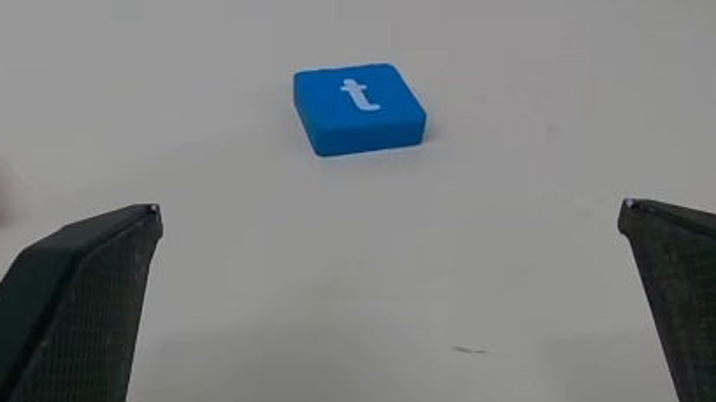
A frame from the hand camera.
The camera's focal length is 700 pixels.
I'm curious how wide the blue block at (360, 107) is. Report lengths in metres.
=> It measures about 0.035 metres.
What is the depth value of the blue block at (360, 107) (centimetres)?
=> I'd say 20.1 centimetres.
